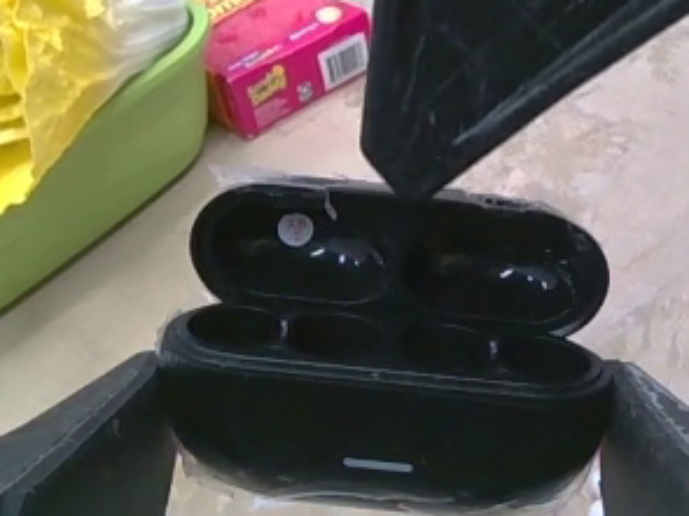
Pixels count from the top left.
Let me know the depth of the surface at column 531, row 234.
14 cm
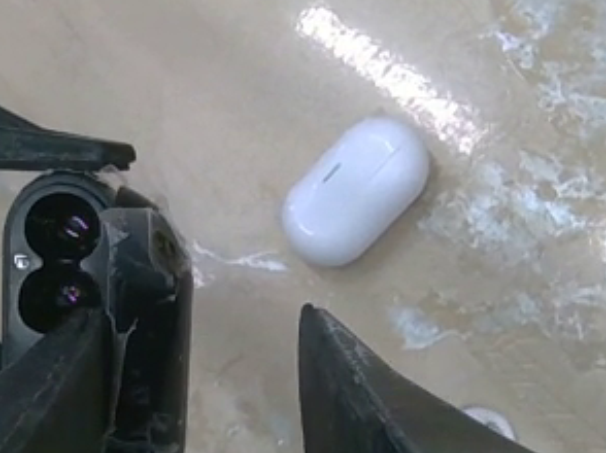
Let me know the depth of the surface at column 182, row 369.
15 cm
